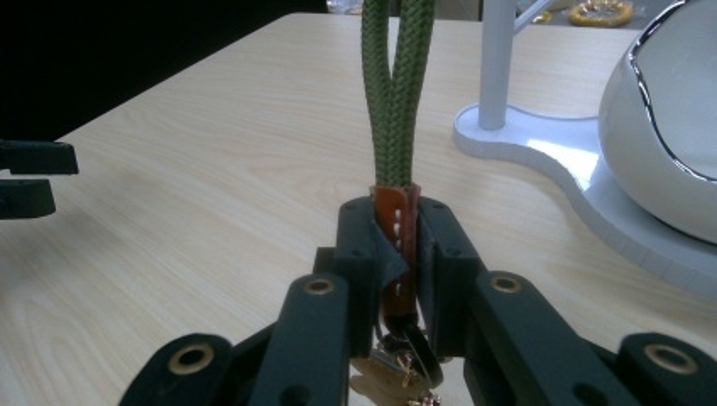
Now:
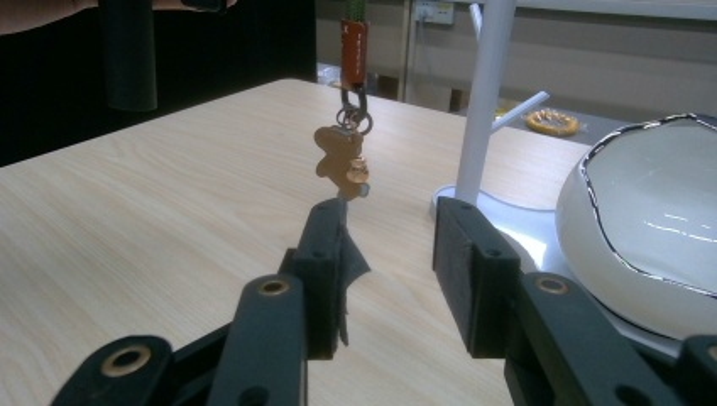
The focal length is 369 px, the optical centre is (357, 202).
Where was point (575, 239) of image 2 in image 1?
[623, 148]
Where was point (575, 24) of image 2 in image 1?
out of view
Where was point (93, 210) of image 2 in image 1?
[113, 185]
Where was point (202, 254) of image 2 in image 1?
[218, 216]
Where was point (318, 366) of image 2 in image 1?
hidden
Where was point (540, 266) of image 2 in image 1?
[582, 184]
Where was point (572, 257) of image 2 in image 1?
[619, 171]
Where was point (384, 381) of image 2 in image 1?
hidden
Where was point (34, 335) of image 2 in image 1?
[76, 312]
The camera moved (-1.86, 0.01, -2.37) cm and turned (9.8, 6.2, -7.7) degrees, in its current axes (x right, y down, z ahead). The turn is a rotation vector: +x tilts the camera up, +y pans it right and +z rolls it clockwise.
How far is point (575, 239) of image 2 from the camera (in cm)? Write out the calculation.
Same point in image 1: (623, 148)
Lens distortion: small
Without the rotation = (623, 148) rotated by (-9.8, -6.2, 7.7) degrees = (566, 244)
Parallax in x = 566 − 575 = -9 px, too small to triangulate
Depth ≈ 21.7 cm
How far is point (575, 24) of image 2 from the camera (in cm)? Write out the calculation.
Same point in image 1: out of view, so can't triangulate
Depth ≈ 133.9 cm
